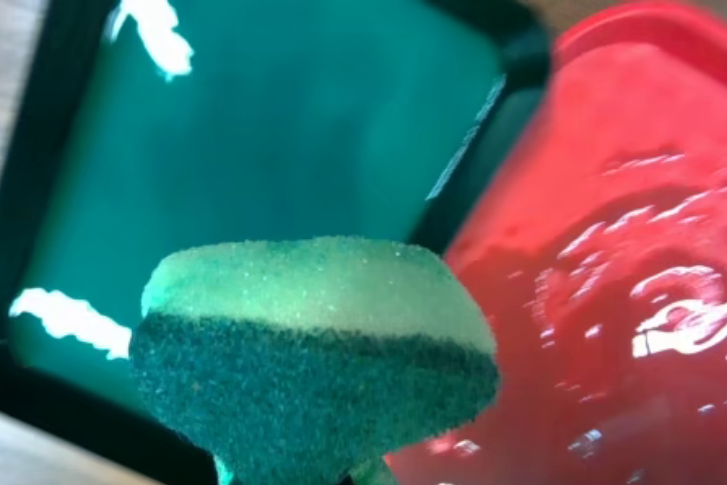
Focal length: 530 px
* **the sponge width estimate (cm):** 4
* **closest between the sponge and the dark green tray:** sponge
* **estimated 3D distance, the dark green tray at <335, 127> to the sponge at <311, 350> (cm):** 20
